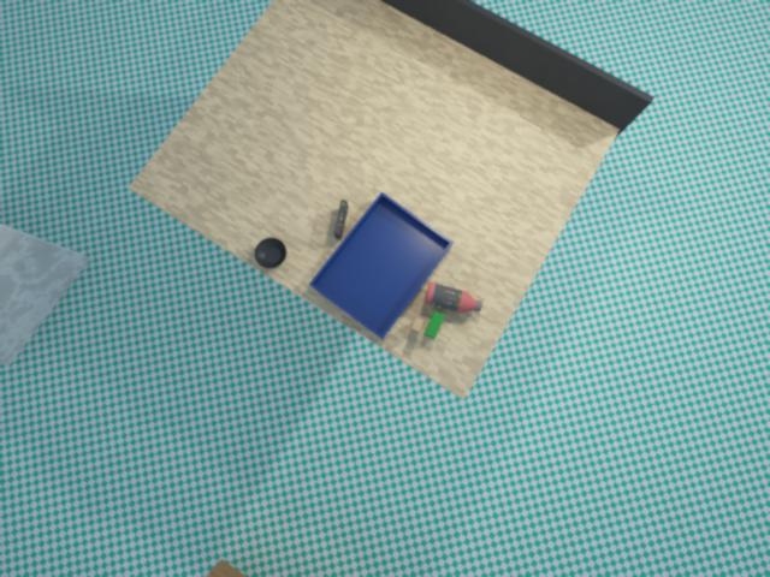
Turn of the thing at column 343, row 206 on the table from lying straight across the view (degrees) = 79°
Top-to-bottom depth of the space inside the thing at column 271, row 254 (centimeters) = 2.3 cm
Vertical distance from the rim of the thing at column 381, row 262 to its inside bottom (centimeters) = 3.2 cm
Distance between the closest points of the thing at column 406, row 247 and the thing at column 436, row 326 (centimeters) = 6.5 cm
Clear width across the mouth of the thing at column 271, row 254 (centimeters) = 8.4 cm
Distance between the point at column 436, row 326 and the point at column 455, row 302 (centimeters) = 7.9 cm
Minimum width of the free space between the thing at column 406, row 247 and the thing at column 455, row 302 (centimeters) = 1.1 cm
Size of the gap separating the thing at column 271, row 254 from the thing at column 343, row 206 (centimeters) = 13.3 cm
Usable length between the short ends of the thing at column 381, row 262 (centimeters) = 30.5 cm
